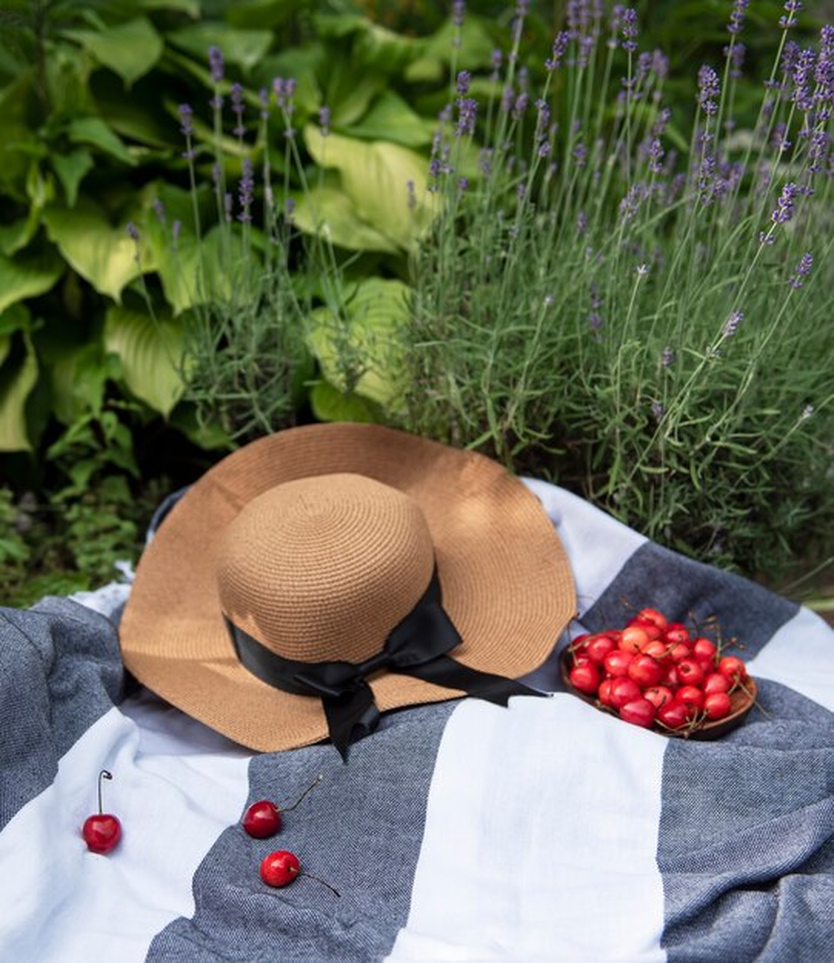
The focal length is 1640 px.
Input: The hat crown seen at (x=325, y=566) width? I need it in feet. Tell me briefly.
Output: That'd be about 0.6 ft.
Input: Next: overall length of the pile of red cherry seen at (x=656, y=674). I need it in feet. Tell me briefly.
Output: About 0.5 ft.
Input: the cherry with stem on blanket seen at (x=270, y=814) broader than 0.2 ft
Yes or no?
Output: no
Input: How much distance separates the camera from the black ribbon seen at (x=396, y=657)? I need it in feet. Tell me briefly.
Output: Approximately 4.4 ft.
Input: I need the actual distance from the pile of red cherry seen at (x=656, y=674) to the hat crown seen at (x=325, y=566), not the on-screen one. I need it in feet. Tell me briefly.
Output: approx 0.9 ft
